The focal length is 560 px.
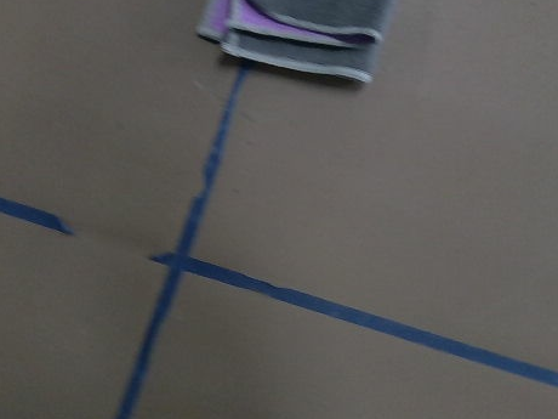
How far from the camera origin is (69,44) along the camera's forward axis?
370 millimetres

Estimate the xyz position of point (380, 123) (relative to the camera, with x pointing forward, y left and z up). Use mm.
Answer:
(383, -69, 59)

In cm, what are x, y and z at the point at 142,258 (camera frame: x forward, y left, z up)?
(37.9, 9.2, -3.3)

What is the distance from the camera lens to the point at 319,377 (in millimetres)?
389

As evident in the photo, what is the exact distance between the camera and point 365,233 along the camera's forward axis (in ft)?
1.267

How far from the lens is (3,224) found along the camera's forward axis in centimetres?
37.3

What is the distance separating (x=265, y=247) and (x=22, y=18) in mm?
224

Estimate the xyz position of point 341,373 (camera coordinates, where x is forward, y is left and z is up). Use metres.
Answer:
(0.389, -0.042, -0.111)

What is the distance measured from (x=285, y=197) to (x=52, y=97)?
17.1 cm

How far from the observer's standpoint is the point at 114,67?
0.372 m

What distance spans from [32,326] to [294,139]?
216mm

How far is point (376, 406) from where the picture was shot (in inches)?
15.41

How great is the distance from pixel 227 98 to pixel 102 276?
0.479ft

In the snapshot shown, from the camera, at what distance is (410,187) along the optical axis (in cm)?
38.6

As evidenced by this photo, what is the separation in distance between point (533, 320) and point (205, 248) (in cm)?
23.1

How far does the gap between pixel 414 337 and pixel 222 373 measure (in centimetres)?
13.3

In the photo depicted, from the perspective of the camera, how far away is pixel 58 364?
14.94 inches

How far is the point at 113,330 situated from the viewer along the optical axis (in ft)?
1.248
